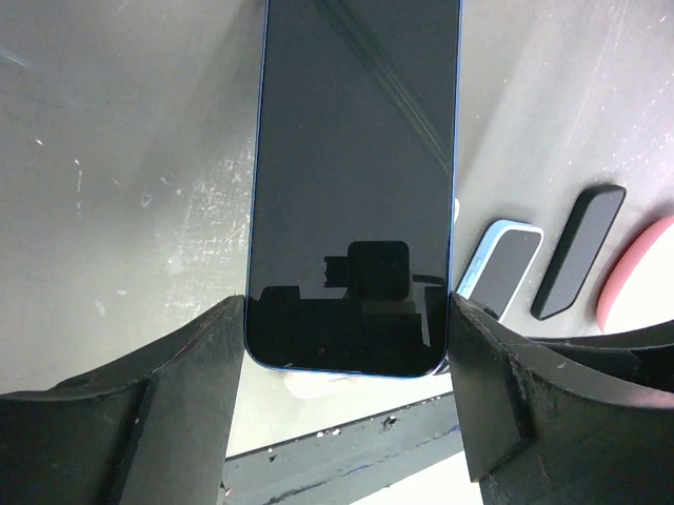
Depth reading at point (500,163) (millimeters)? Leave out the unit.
289
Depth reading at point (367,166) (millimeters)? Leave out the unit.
140
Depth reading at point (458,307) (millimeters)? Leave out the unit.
129
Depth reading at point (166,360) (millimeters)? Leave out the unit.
87
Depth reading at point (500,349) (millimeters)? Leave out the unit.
93
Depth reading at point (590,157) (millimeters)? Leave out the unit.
359
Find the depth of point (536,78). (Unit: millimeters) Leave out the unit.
268
